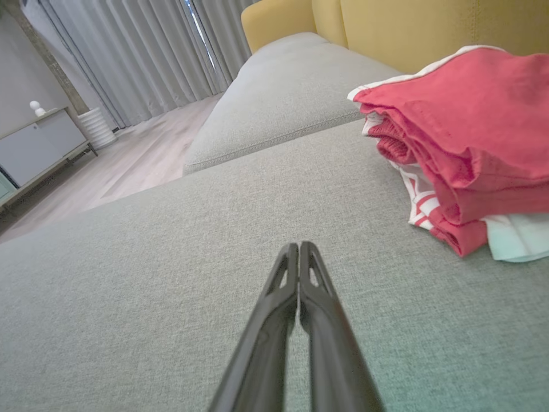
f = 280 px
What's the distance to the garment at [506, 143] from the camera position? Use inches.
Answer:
5.6
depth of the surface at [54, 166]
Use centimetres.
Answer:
237.9
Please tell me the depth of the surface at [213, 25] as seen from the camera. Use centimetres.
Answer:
324.3
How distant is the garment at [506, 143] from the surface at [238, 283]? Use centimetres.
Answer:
18.0
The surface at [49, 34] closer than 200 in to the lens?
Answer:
Yes
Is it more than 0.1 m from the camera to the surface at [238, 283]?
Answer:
Yes
